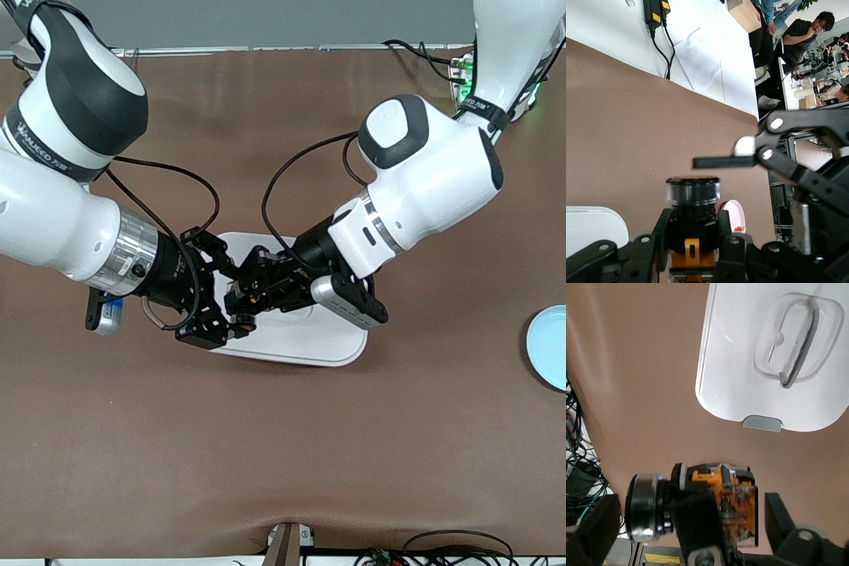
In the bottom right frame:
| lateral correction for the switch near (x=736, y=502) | Right |
